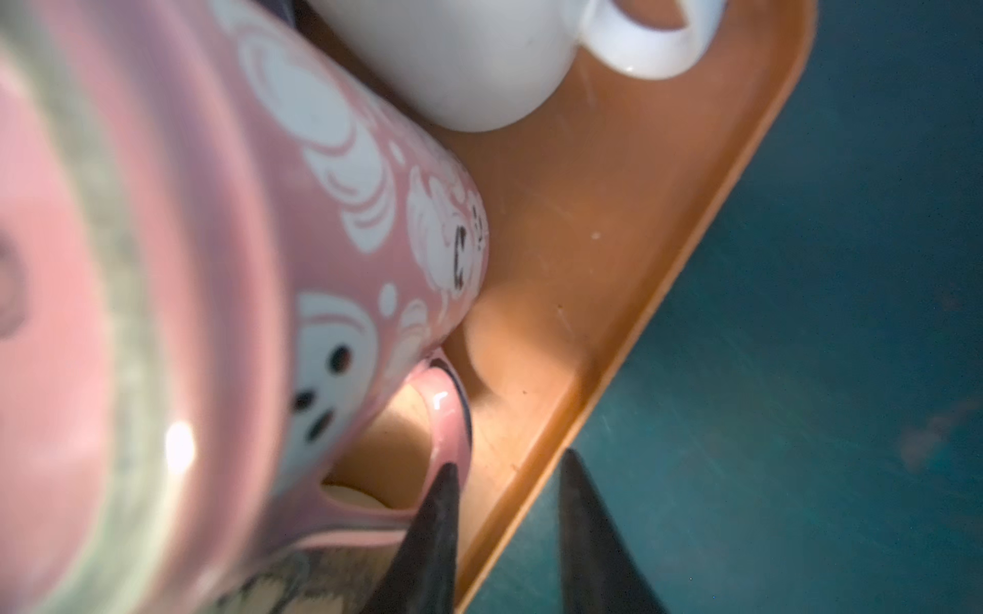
**Question:** Which way, right or left in the image, would the handle at (643,52) be shoved if the white mug at (472,60) were pushed straight into it?
**Answer:** right

**Question:** Mirror the photo across its vertical centre line. From the white mug at (472,60), which way is the handle at (643,52) now, right or left?
**Answer:** left

